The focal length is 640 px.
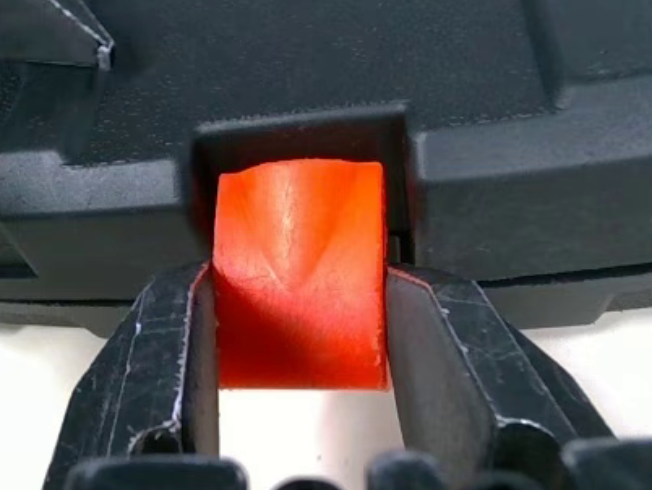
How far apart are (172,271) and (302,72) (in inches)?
1.65

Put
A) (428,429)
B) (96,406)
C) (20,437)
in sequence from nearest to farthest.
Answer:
(96,406)
(428,429)
(20,437)

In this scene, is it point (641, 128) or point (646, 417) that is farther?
point (646, 417)

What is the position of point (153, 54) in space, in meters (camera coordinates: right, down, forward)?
(-0.035, -0.038, 0.126)

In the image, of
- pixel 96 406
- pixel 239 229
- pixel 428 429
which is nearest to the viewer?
pixel 96 406

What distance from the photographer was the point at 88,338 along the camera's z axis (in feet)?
0.54

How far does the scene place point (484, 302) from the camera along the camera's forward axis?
0.318 ft

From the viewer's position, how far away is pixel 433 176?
0.328ft

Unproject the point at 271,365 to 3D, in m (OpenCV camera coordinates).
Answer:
(-0.009, 0.020, 0.106)

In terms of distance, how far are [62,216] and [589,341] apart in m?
0.11

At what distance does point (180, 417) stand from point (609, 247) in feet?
0.27

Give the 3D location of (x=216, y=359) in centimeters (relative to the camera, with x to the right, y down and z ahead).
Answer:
(-1.8, 1.9, 10.3)

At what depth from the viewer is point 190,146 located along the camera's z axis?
4.28 inches

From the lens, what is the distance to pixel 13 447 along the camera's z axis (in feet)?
0.49

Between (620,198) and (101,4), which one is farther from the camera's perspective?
(101,4)

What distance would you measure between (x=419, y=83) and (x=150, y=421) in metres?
0.07

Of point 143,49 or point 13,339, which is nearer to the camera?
point 143,49

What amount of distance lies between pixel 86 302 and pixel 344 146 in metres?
0.07

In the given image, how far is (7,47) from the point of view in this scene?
0.13m

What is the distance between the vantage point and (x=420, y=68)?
11.0cm

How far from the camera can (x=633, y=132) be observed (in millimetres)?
100

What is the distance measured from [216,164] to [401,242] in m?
0.04

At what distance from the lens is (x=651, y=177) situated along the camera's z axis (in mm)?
102
